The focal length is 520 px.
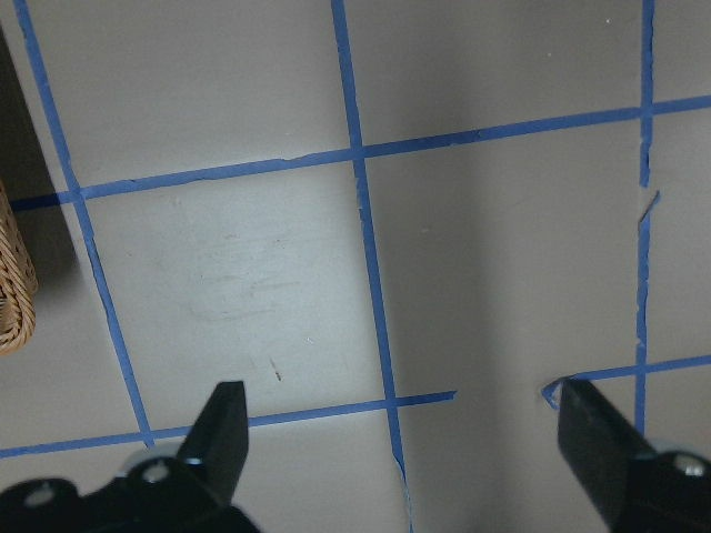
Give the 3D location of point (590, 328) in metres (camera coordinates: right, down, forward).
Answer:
(0.207, 0.058, 0.476)

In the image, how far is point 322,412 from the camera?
49.7 centimetres

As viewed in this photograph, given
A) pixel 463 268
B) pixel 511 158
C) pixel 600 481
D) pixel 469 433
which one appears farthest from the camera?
pixel 469 433

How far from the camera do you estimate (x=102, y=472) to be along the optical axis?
511 millimetres

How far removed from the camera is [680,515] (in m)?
0.082

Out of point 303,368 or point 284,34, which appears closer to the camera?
point 284,34

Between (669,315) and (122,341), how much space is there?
1.632 feet

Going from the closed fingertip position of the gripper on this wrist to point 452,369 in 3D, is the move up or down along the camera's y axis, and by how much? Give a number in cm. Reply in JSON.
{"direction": "down", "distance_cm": 5.9}

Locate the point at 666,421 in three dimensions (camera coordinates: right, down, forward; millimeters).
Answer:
(296, 154, 509)

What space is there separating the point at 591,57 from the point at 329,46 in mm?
204

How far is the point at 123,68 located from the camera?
0.400 m

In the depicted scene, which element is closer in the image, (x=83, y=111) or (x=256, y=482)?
(x=83, y=111)

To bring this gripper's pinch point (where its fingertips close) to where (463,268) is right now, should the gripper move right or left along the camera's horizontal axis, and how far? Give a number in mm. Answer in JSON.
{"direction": "right", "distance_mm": 75}

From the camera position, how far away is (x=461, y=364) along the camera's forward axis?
1.590 feet

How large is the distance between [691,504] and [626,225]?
1.325ft

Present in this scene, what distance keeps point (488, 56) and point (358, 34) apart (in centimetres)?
10.2

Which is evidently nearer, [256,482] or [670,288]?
[670,288]

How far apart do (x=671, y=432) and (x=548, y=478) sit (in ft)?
0.423

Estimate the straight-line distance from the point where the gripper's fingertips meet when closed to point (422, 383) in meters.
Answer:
0.342

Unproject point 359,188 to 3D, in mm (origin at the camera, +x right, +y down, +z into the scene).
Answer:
(-4, -64, 433)

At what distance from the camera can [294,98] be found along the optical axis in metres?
0.410

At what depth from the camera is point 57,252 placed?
0.443m

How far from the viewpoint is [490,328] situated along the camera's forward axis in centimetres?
47.4

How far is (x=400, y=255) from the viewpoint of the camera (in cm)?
45.1

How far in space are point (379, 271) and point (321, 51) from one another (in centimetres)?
18.5

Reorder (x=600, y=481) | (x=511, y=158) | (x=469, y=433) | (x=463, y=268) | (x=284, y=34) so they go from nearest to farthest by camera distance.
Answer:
1. (x=600, y=481)
2. (x=284, y=34)
3. (x=511, y=158)
4. (x=463, y=268)
5. (x=469, y=433)

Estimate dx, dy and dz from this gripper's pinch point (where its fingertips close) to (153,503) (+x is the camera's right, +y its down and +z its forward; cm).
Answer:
(-4.8, 0.3, -7.0)
